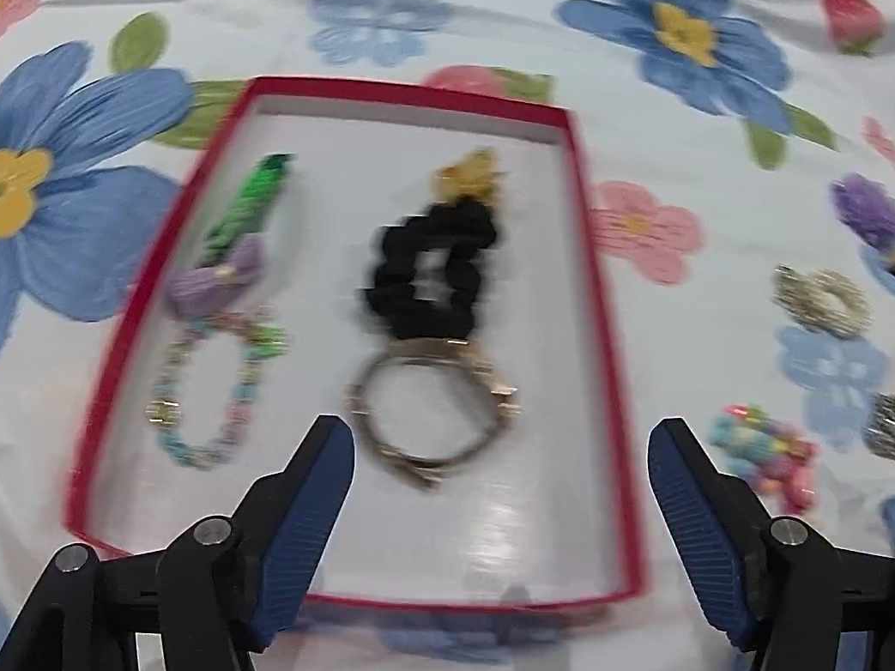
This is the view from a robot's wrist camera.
Operator: Can I get the width of the black scrunchie near (461, 226)?
(1) 48 millimetres
(2) 85 millimetres
Robot: 1
Operator: need distance the flowered bedsheet near (784, 68) to the black scrunchie near (461, 226)
(1) 318 millimetres
(2) 496 millimetres
(3) 772 millimetres
(4) 1204 millimetres
Robot: 2
Operator: Find which of the flowered bedsheet near (784, 68) and the black scrunchie near (461, 226) lies farther from the camera.
(1) the flowered bedsheet
(2) the black scrunchie
Robot: 1
